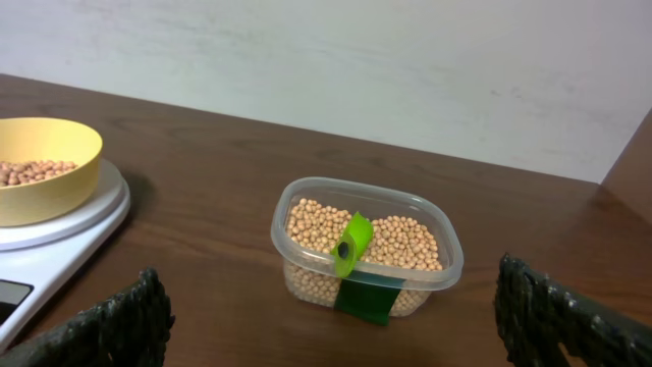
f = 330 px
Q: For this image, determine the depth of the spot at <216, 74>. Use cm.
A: 57.1 centimetres
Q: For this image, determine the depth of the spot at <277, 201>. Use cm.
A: 41.1 centimetres
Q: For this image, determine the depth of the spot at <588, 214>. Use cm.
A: 54.8 centimetres
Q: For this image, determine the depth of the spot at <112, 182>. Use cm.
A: 32.5 centimetres
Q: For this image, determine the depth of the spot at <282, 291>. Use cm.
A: 29.9 centimetres
